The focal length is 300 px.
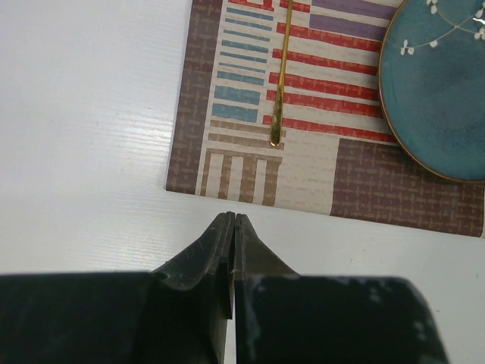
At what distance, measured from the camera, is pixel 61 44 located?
10.77 inches

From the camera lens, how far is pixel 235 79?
0.294 meters

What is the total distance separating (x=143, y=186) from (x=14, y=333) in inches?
10.58

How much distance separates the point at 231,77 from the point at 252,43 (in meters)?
0.041

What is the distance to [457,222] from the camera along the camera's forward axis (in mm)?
329

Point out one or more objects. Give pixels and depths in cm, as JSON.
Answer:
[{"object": "bare table", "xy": [91, 114], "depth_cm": 27.9}]

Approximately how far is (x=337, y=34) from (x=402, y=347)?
13.21 inches

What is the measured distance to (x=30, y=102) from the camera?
27.2cm

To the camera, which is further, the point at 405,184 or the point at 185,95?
the point at 405,184

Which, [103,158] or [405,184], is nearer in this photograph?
[103,158]

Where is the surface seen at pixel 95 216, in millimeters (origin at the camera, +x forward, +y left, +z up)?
(283, 145, -30)

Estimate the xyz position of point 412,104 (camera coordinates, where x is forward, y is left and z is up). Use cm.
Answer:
(30.8, -17.5, 8.4)

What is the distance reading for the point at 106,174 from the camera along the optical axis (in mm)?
283

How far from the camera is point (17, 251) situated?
27.5 centimetres

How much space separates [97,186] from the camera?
11.11 inches

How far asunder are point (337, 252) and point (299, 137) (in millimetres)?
129

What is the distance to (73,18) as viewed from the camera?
0.274m
